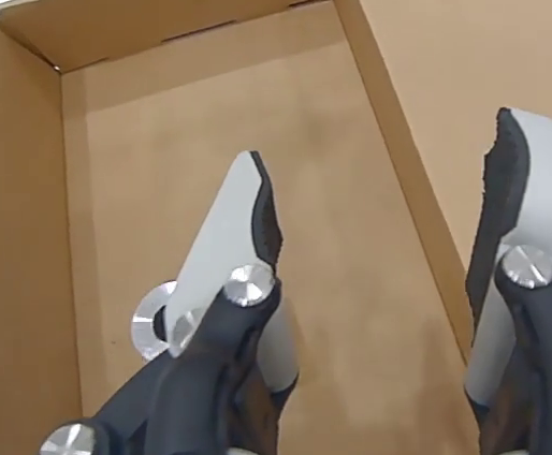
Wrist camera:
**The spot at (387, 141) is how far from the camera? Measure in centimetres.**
30.7 cm.

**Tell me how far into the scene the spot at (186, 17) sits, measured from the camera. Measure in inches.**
14.2 in.

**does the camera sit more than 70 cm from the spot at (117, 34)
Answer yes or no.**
No.

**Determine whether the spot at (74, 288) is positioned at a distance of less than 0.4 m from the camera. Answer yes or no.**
Yes.

